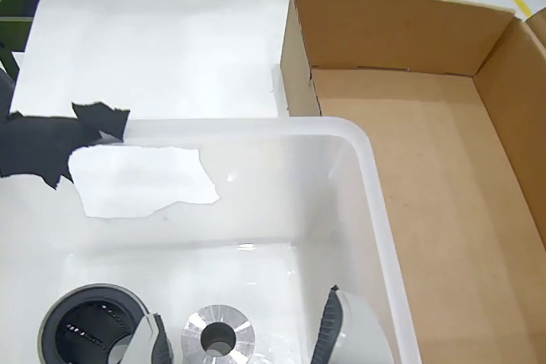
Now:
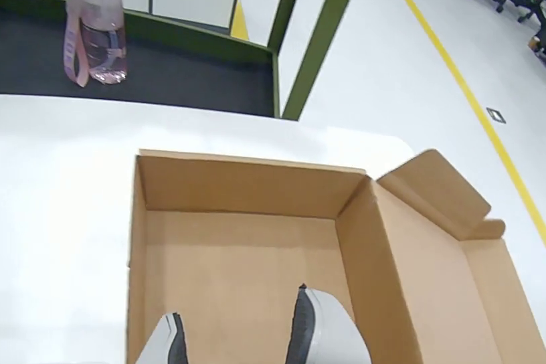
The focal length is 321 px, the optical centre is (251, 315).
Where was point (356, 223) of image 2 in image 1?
[500, 76]
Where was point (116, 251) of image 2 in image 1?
[258, 109]
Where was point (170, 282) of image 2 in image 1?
hidden
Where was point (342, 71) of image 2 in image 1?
hidden
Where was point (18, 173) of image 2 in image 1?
[150, 45]
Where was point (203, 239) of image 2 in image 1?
[343, 95]
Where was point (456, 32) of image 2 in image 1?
out of view
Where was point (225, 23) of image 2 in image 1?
out of view
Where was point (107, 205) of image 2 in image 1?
[241, 69]
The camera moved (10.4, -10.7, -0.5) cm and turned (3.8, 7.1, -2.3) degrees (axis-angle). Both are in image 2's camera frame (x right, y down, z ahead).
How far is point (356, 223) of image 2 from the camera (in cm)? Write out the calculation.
In image 1: (500, 76)
Lens distortion: too large to triangulate
Estimated depth ≈ 31.9 cm
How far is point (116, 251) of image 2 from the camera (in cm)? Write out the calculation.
In image 1: (258, 109)
Lens distortion: too large to triangulate
Estimated depth ≈ 29.7 cm
